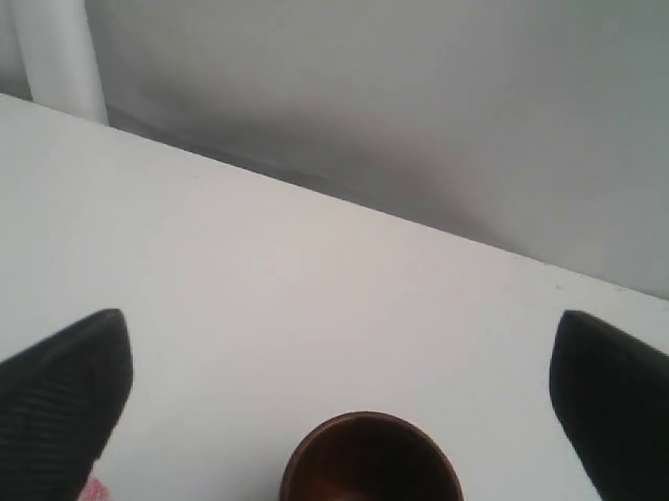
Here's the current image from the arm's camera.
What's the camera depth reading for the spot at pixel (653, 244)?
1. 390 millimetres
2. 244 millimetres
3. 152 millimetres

1

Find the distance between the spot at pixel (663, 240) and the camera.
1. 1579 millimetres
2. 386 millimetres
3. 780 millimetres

2

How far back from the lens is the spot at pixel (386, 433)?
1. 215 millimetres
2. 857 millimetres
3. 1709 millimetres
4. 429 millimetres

1

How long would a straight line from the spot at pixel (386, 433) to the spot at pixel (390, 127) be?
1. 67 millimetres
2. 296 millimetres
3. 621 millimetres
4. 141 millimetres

2

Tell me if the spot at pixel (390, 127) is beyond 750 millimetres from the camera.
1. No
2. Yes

1

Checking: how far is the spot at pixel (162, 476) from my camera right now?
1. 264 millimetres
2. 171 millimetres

1

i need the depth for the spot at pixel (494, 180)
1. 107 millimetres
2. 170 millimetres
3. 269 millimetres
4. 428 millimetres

4

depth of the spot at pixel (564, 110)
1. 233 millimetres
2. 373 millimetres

2

